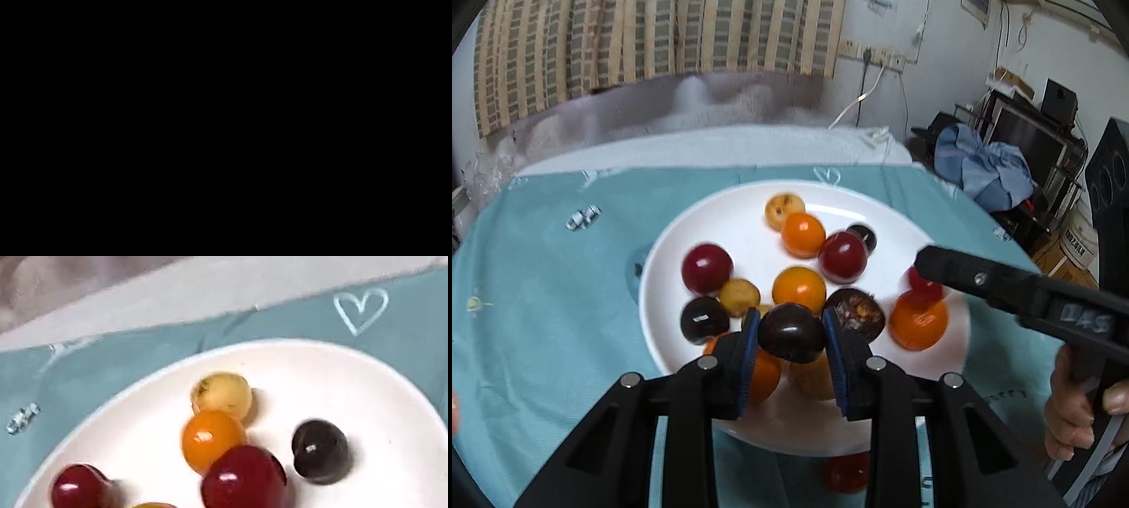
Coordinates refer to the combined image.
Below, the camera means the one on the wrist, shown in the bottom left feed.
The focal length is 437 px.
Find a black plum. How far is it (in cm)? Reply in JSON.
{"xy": [320, 451], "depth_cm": 20.5}
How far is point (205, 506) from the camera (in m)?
0.203
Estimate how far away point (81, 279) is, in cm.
110.0
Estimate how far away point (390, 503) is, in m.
0.187
